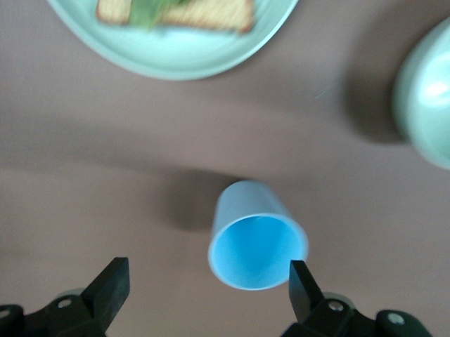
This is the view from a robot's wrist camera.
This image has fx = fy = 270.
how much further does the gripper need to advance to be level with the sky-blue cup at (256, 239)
~117 millimetres
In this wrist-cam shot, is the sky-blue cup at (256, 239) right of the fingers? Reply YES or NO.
YES
